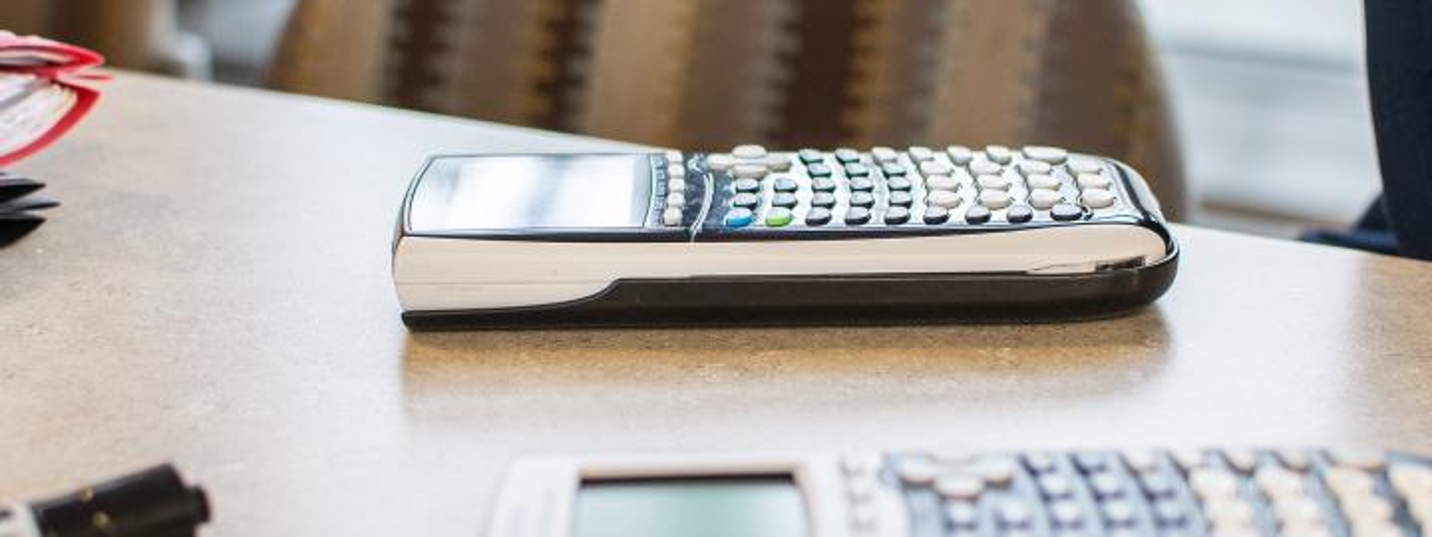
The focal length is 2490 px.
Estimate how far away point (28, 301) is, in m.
0.625
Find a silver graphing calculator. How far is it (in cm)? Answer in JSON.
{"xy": [780, 235], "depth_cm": 59.6}
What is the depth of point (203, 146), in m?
0.758
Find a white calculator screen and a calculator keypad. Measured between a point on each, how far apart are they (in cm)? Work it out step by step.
White calculator screen: pixel (532, 193), depth ≈ 62.9 cm
Calculator keypad: pixel (911, 185), depth ≈ 62.6 cm
Offset in the image plane ≈ 9.6 cm
Depth offset = 62.9 - 62.6 = 0.3 cm
Total distance = √(offset in the image plane² + depth offset²) = √(9.6² + 0.3²) = 9.6 cm
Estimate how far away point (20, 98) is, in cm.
67.2
